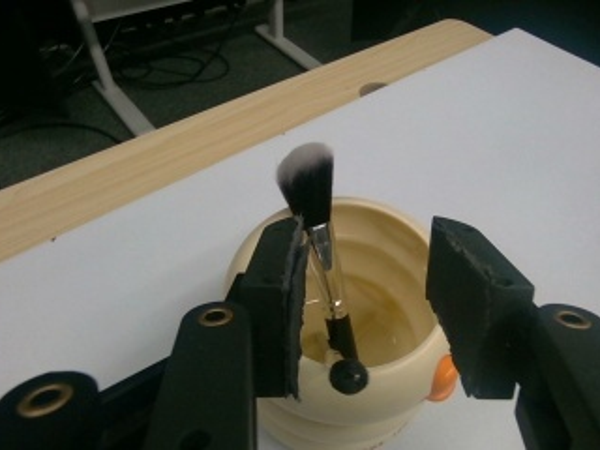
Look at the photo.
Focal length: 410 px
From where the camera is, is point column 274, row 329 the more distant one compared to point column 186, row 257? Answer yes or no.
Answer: No
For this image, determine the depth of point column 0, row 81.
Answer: 137.5 centimeters
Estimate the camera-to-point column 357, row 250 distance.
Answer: 22.3 centimeters
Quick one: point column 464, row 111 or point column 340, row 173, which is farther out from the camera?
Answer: Point column 464, row 111
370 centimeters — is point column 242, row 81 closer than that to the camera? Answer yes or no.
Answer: Yes
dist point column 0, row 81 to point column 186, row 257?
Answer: 147.5 centimeters
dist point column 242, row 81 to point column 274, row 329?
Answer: 173.0 centimeters
